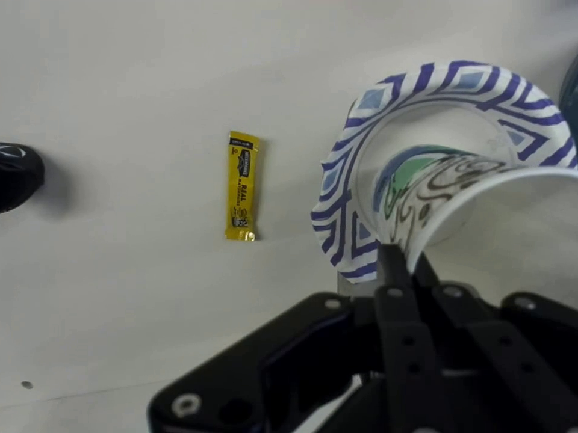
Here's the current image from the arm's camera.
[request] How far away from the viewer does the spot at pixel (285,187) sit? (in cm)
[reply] ~41.6 cm
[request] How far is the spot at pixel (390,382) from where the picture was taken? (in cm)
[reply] ~8.3 cm
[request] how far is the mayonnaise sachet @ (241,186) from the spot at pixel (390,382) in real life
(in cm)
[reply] ~33.8 cm
